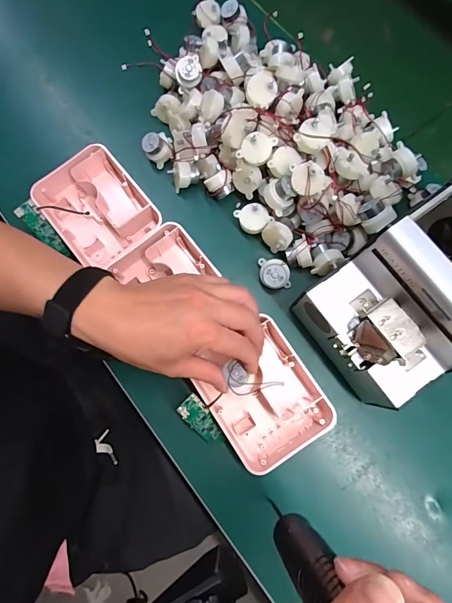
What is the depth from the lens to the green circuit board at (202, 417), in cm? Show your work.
Edge pixels: (182, 400), (219, 439)
True size across the line of sight ≈ 5.3 cm
Apparent size = √((219 - 182)² + (439 - 400)²) = 54 px
Focal length ≈ 360 px
Distance = focal length · true size / apparent size = 360 · 5.3 / 54 = 35.3 cm
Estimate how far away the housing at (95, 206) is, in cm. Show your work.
Edge pixels: (59, 166), (129, 250)
True size across the line of sight ≈ 12.5 cm
Apparent size = √((129 - 59)² + (250 - 166)²) = 109 px
Distance = focal length · true size / apparent size = 360 · 12.5 / 109 = 41.3 cm
